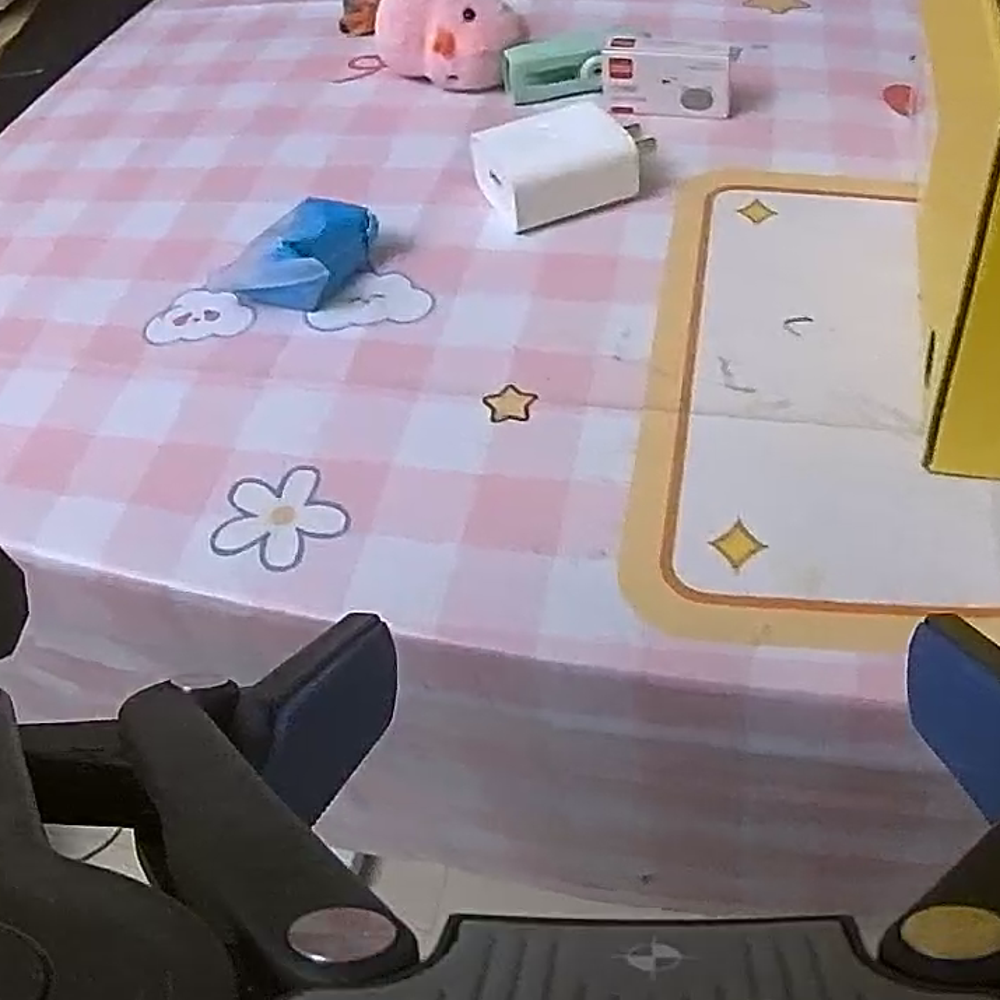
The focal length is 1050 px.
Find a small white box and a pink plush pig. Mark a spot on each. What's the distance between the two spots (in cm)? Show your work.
Small white box: at (672, 80), depth: about 43.4 cm
Pink plush pig: at (445, 31), depth: about 44.0 cm
Difference in the image plane: about 10.3 cm
Depth difference = 44.0 - 43.4 = 0.6 cm
Total distance = sqrt(difference in the image plane^2 + depth difference^2) = sqrt(10.3^2 + 0.6^2) = 10.3 cm
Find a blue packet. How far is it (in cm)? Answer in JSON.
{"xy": [309, 251], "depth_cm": 34.3}
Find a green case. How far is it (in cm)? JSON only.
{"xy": [548, 67], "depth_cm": 44.5}
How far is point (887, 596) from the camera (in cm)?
26.6
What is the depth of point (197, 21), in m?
0.547
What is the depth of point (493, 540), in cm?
28.1
